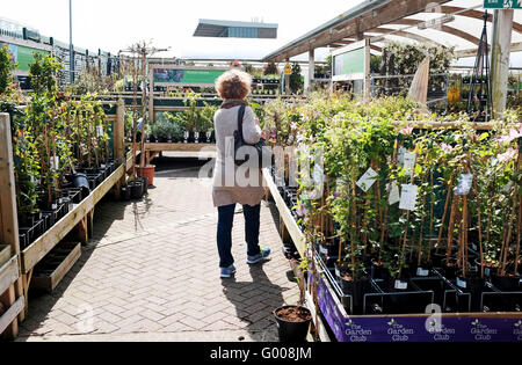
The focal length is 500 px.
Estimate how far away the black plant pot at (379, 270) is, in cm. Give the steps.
Opposite edges: (370, 272), (389, 272)
Real size ≈ 11.9 cm
Size in the image = 389 - 370 = 19 px
Distance = focal length × real size / size in the image = 500 × 11.9 / 19 = 313.2 cm
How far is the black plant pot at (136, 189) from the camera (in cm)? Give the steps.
Opposite edges: (137, 179), (137, 199)
Real size ≈ 31.0 cm
Size in the image = 199 - 179 = 20 px
Distance = focal length × real size / size in the image = 500 × 31.0 / 20 = 775.0 cm
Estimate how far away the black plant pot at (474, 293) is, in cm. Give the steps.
Opposite edges: (471, 277), (471, 311)
Real size ≈ 19.4 cm
Size in the image = 311 - 277 = 34 px
Distance = focal length × real size / size in the image = 500 × 19.4 / 34 = 285.3 cm
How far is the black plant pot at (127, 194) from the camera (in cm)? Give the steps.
Opposite edges: (127, 185), (127, 201)
Real size ≈ 23.4 cm
Size in the image = 201 - 185 = 16 px
Distance = focal length × real size / size in the image = 500 × 23.4 / 16 = 731.2 cm
